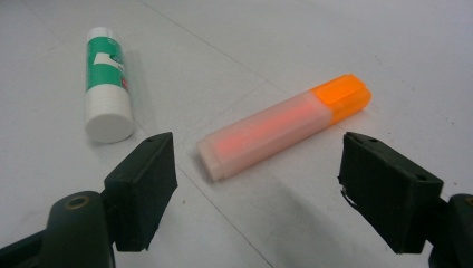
### Work out how far the highlighter is from the camera's viewpoint. Roughly is fine. Tell me briefly.
Around 14 cm.

### Confirm or deny: the highlighter is wider than 1 cm. (Y/N)
Y

